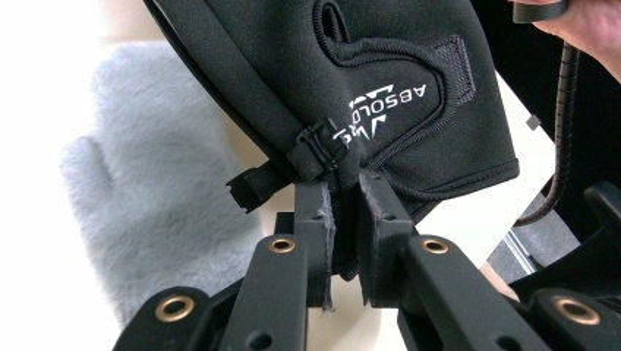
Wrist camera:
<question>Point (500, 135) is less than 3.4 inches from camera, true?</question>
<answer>no</answer>
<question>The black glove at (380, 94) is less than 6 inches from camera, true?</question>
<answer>yes</answer>
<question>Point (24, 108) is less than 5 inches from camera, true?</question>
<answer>no</answer>
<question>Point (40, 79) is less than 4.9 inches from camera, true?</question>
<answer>no</answer>
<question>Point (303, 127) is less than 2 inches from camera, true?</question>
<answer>no</answer>
